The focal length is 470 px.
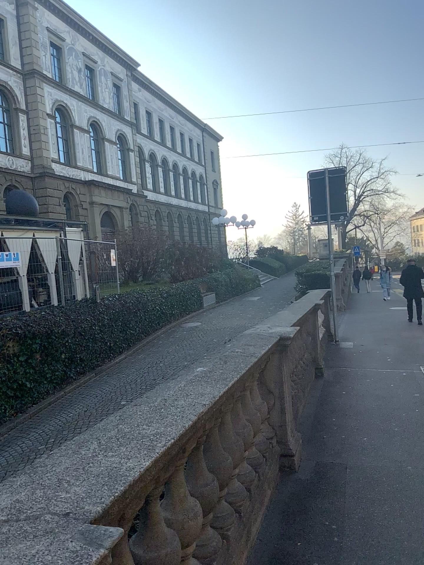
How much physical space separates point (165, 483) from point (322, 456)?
2.34m

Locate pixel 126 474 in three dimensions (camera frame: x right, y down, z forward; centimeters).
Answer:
(-22, 51, 121)

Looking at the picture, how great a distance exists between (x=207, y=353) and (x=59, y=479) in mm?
1722

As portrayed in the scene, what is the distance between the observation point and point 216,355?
2.74 metres

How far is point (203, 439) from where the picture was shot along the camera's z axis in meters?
2.24

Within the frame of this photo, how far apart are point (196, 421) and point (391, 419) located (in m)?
3.60

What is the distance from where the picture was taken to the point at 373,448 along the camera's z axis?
13.0ft

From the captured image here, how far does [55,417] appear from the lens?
68.5 inches

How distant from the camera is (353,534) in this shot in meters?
2.74

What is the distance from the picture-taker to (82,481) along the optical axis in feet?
3.78

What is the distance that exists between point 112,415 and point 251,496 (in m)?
1.54

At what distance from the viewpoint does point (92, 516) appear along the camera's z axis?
1006 millimetres

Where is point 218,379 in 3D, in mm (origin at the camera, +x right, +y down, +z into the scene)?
(35, 482, 2189)

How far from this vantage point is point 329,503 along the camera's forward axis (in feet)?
10.2

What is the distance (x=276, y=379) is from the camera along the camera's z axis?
352cm

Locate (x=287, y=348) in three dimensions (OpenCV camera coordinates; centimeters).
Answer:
(62, 59, 380)
